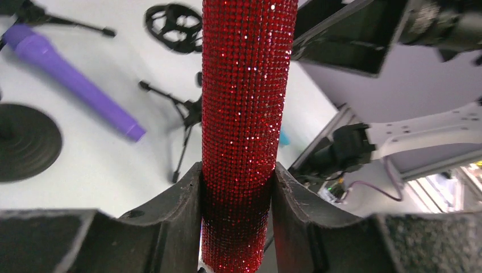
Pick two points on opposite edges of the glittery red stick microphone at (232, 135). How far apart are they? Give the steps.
True size ≈ 3.5 cm
Opposite edges: (202, 135), (278, 136)
Size in the image = √((278 - 202)² + (136 - 135)²) = 76 px
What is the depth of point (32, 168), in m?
0.308
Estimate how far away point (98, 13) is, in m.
0.477
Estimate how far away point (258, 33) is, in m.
0.087
